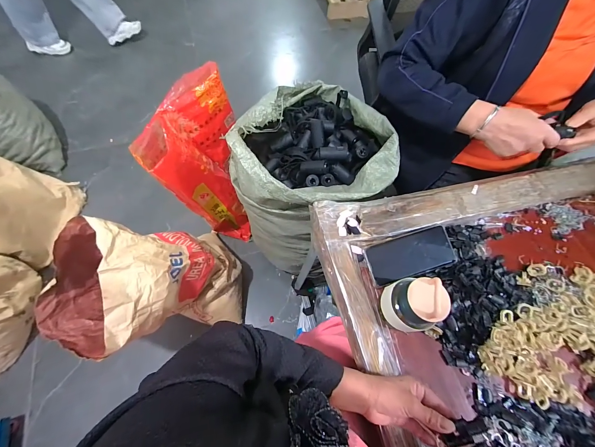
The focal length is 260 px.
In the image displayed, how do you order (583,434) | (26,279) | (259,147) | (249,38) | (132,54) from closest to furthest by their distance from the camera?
(583,434) < (259,147) < (26,279) < (132,54) < (249,38)

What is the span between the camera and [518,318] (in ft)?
1.438

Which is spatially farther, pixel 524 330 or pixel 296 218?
pixel 296 218

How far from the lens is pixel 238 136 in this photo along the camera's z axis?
1.710ft

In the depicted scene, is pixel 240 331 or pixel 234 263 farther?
pixel 234 263

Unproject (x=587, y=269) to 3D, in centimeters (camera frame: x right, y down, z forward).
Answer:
(55.2, 8.7, 49.4)

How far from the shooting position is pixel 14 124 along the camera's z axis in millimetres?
1147

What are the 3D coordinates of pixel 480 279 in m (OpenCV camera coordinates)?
(0.325, 0.099, 0.461)

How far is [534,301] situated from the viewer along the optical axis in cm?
45.9

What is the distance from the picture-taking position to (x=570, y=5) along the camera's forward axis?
444mm

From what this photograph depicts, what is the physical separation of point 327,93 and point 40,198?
1.214m

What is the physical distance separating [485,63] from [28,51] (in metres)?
2.471

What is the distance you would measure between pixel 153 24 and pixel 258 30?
28.75 inches

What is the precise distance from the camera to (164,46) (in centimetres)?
173.9

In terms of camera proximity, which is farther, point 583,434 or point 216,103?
point 216,103

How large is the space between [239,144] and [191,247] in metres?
0.409

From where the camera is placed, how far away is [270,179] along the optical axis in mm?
510

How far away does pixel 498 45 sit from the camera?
0.480 meters

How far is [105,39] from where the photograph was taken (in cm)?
170.4

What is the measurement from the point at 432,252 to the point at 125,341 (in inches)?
27.36

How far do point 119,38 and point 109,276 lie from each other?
1.847m

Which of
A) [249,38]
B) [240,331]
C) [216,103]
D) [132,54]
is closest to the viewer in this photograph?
[240,331]

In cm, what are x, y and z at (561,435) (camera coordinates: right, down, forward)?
(38.9, 31.2, 38.2)
